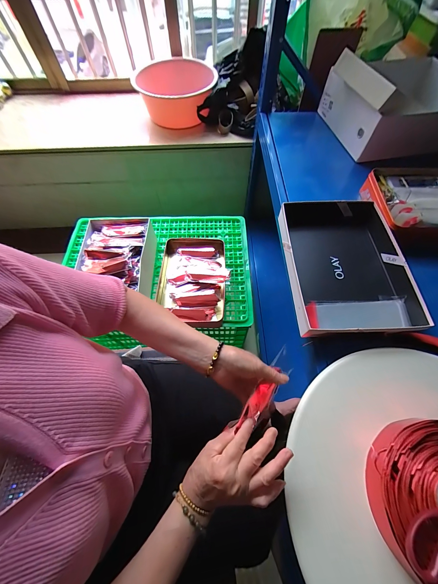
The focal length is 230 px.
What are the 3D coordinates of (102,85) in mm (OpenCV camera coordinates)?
(-593, -1052, 1164)

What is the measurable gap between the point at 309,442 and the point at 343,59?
0.89 metres

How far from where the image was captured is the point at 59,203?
1.30 m

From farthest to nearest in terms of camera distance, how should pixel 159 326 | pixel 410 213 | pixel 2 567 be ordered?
1. pixel 410 213
2. pixel 159 326
3. pixel 2 567

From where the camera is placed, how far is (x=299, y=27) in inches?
28.69

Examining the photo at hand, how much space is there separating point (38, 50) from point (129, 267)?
157.4cm

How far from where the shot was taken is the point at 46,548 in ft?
0.57

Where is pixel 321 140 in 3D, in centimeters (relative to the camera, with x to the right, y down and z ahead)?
(33.8, -49.8, 75.1)

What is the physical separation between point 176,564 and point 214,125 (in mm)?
1308

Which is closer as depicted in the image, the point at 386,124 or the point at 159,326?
the point at 159,326

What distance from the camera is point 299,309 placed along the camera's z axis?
1.442 ft

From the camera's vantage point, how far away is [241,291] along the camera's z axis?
29.76 inches

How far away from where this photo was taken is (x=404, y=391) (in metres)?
0.37

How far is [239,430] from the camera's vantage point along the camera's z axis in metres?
0.32

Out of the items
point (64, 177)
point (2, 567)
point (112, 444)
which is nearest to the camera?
point (2, 567)

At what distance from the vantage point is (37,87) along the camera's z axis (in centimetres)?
129.1

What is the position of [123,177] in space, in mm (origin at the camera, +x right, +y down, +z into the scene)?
(-490, -583, 1167)

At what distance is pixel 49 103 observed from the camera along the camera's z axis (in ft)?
4.20

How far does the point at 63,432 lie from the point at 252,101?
1218 millimetres

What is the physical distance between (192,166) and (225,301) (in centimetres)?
75.5

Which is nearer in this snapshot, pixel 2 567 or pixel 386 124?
pixel 2 567

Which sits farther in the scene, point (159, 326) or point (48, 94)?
point (48, 94)

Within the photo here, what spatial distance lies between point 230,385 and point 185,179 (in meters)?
1.12
